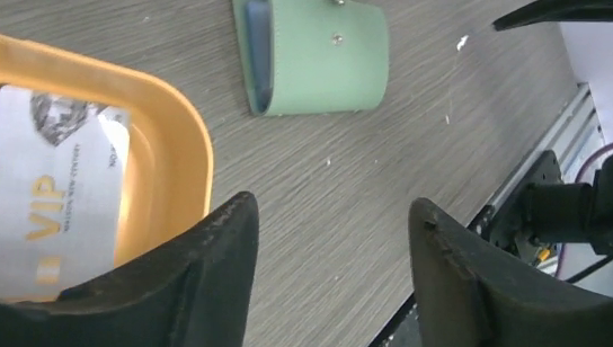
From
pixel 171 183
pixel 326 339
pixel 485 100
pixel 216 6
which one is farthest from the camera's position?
pixel 485 100

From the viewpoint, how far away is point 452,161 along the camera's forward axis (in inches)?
17.24

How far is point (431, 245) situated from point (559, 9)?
0.185 meters

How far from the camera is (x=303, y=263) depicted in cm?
31.4

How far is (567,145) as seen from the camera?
24.73 inches

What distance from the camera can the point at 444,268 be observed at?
0.301 ft

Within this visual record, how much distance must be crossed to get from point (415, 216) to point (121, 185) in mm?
161

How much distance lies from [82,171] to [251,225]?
4.83 inches

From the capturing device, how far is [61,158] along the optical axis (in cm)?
21.8

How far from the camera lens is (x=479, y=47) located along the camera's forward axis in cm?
49.3

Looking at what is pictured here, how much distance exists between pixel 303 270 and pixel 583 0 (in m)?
0.218

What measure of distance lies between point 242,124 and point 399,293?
18.2 cm

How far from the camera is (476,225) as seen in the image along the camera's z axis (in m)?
0.455

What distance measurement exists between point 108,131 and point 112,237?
4.9 cm

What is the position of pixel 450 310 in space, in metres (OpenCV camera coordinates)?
(0.026, 0.025, 0.089)

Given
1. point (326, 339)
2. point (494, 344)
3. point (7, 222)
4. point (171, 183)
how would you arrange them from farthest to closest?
point (326, 339), point (171, 183), point (7, 222), point (494, 344)

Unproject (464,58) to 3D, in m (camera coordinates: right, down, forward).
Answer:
(0.159, -0.116, 0.472)

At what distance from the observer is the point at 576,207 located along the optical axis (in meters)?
0.461

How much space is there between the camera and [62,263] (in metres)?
0.220

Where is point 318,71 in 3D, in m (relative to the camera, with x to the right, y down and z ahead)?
(0.008, -0.063, 0.299)

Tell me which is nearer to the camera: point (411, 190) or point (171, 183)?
point (171, 183)

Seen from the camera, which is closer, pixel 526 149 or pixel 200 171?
pixel 200 171

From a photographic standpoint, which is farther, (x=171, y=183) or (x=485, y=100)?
(x=485, y=100)
